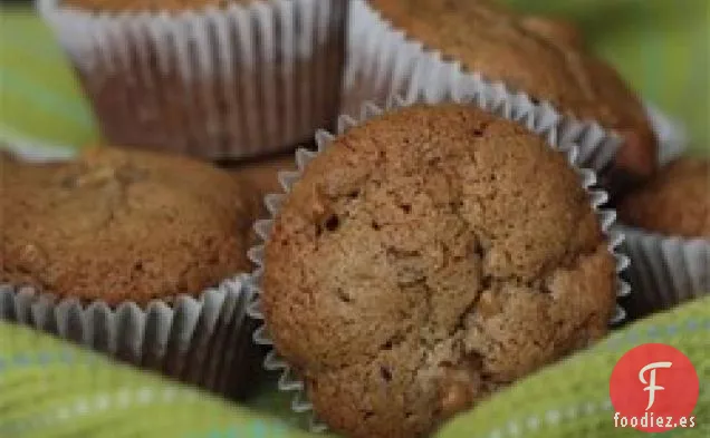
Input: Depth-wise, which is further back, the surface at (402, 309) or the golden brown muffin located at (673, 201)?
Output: The more distant is the golden brown muffin located at (673, 201).
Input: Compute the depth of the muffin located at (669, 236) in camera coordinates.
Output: Roughly 38.0 cm from the viewpoint.
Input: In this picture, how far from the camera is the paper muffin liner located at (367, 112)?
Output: It's 34.8 cm away.
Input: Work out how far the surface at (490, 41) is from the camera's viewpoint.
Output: Depth: 38.0 cm.
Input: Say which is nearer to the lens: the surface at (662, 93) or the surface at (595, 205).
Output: The surface at (595, 205) is nearer.
